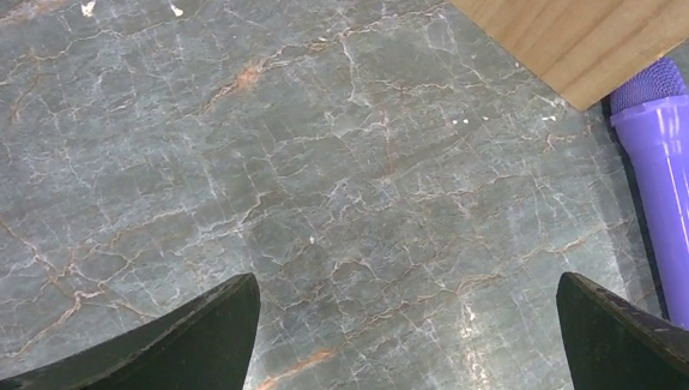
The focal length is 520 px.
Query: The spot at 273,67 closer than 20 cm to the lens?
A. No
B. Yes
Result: A
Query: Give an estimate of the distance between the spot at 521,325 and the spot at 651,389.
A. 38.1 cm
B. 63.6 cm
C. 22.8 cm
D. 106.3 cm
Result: C
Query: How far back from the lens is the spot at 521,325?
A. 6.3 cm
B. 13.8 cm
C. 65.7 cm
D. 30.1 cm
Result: D
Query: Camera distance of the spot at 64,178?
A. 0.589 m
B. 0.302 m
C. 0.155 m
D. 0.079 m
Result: B
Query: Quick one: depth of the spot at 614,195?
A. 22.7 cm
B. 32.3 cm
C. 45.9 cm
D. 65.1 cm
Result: B
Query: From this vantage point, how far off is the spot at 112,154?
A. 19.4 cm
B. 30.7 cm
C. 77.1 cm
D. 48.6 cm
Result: B
